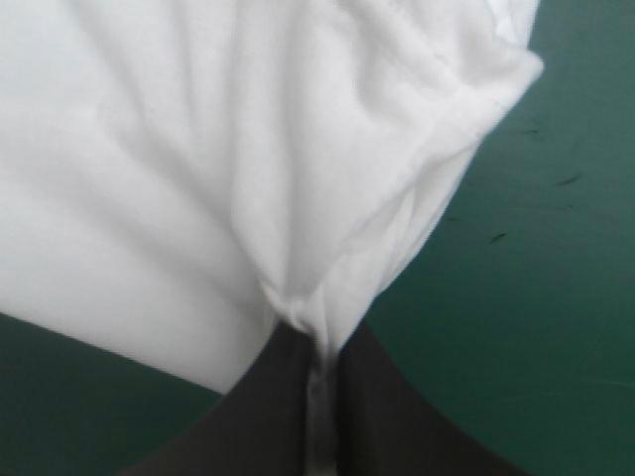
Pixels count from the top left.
- Camera distance of the spot at (237, 72)? Don't use digits.
- seventeen centimetres
- Which is closest to the camera between the spot at (274, 129) and the spot at (620, 413)?
- the spot at (274, 129)
- what depth is the spot at (209, 81) at
Don't use digits.
- seventeen centimetres
- Distance of the spot at (467, 245) from the lens? Don't use digits.
- nineteen centimetres
- Find the distance between the spot at (114, 232) and the camera. Don't use digits.
- nineteen centimetres
- Give me the depth of the spot at (226, 324). Don't use digits.
- nineteen centimetres
- Could you tell me how far apart the spot at (274, 129) and the spot at (620, 413) really are? Don't use digits.
- eighteen centimetres
- What is the true 3D distance from the spot at (114, 232) to the spot at (226, 324)? Don't use digits.
- five centimetres
